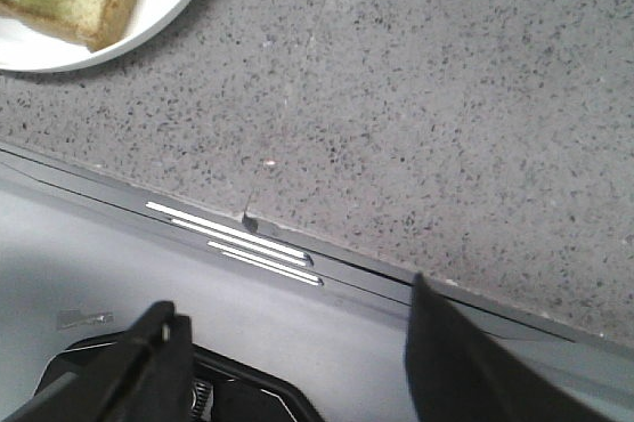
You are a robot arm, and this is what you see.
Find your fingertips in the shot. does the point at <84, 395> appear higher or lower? Lower.
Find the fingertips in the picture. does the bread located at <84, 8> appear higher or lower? Higher.
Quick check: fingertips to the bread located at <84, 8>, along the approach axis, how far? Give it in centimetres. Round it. ~18 centimetres.
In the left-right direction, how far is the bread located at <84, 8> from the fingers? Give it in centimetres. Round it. Left: 10 centimetres.
